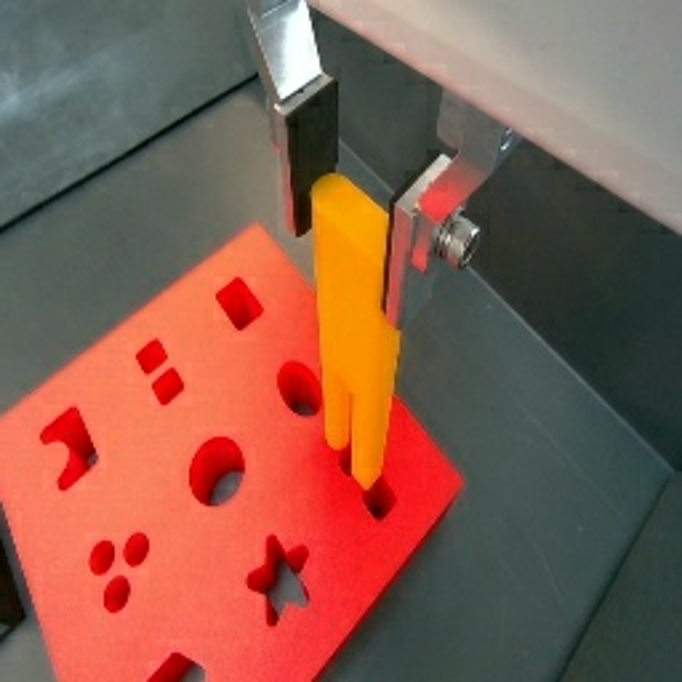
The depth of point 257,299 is 33.0 cm.
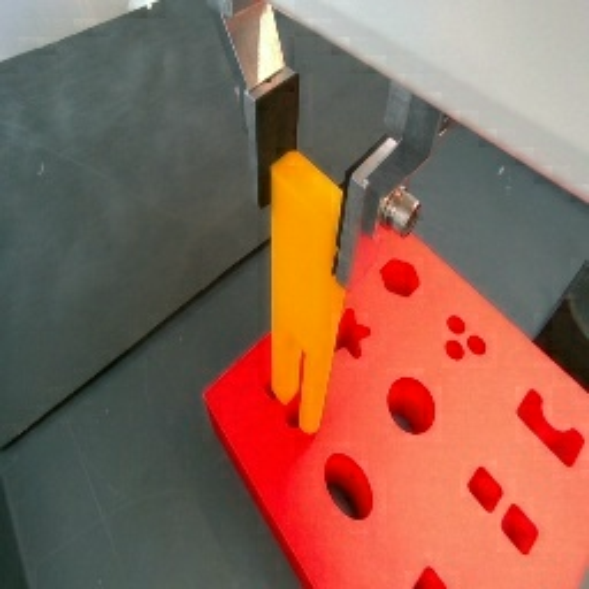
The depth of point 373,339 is 30.4 cm.
